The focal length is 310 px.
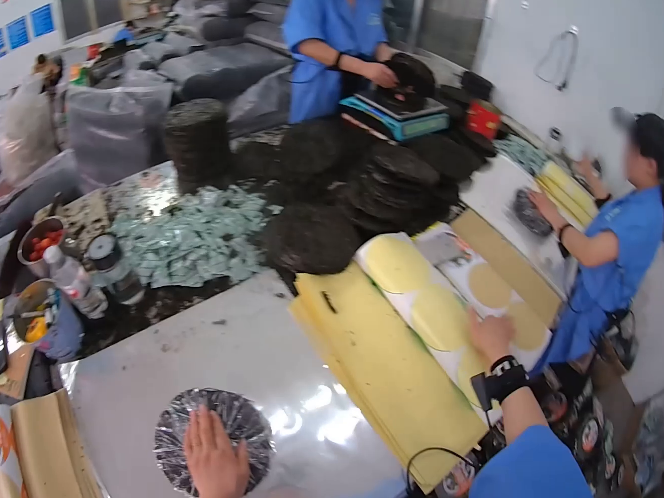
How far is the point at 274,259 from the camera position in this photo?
0.67 metres

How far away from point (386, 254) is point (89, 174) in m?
1.64

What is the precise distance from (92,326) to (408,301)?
688 mm

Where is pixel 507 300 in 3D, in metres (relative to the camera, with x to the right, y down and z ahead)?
(0.447, 0.125, 0.684)

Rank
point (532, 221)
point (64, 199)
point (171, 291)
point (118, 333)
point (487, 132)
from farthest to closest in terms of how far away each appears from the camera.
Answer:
point (487, 132) > point (532, 221) > point (64, 199) > point (171, 291) > point (118, 333)

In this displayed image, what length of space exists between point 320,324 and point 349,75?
94.3 cm

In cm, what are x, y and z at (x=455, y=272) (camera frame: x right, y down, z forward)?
(30.1, 5.5, 70.6)

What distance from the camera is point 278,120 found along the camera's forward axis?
5.363ft

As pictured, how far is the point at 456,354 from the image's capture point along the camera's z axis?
21.95 inches

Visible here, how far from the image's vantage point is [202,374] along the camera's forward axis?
51.1 cm

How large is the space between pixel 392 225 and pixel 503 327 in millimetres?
376

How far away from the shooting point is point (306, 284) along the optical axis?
63.0cm

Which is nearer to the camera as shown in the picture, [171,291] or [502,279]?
[171,291]

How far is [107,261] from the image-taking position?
460mm

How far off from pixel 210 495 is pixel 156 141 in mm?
1421

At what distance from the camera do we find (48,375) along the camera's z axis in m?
0.41

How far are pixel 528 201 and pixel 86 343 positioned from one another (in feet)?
4.43

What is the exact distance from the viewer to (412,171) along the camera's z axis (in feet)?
2.33

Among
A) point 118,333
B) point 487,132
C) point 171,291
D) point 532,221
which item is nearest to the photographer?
point 118,333

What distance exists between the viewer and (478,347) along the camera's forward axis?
1.768ft

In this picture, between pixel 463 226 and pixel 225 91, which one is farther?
pixel 225 91

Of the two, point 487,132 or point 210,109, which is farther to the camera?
point 487,132

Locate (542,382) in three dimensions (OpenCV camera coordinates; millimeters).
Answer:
(767, 456, 835)
